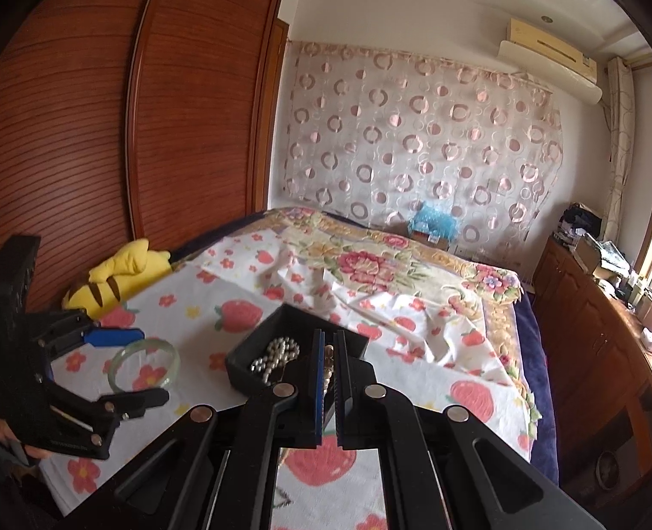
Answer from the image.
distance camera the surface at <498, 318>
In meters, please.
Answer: Approximately 0.93 m.
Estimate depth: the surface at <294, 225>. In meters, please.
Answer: Approximately 1.37 m.
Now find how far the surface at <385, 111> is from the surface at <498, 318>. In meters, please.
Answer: Approximately 1.66 m.
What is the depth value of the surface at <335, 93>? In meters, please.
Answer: Approximately 1.83 m.
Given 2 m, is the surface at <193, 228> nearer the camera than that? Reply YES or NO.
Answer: YES.
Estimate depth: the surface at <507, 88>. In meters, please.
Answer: Approximately 1.26 m.
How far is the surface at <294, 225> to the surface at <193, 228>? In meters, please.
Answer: Approximately 0.52 m.
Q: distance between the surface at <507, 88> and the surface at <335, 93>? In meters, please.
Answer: Approximately 1.38 m.
